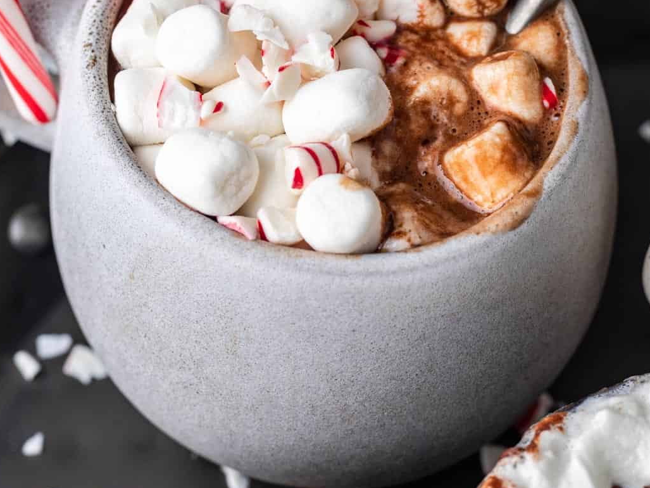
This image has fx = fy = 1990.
Prompt: Find the depth of the mug rim @ column 286, row 256. [centimeters] Roughly is fine. Just the number.
Response: 31

